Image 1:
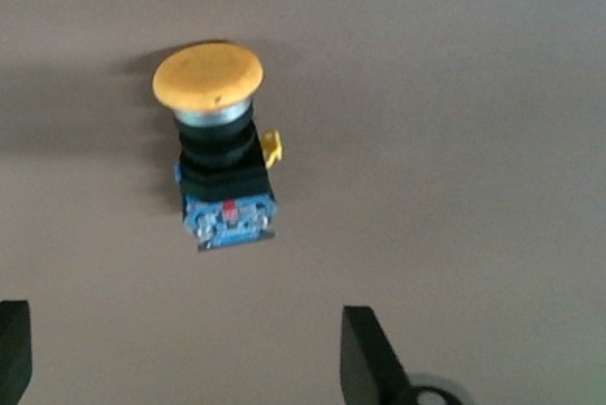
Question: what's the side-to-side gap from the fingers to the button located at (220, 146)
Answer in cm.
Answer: Right by 0.9 centimetres

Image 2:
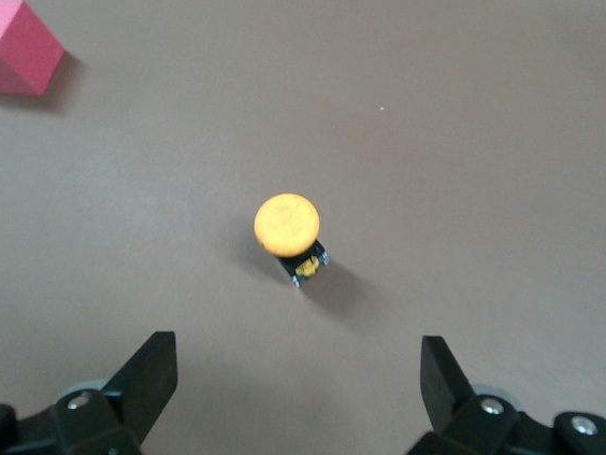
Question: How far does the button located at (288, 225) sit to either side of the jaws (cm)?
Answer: Left by 1.1 centimetres

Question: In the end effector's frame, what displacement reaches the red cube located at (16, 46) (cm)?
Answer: Left by 25.2 centimetres, up by 17.6 centimetres, forward by 20.2 centimetres

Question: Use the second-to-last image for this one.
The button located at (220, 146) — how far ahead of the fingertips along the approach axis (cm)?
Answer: ~5.7 centimetres

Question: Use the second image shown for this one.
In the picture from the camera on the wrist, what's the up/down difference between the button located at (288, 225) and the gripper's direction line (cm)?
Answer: Up by 4.2 centimetres

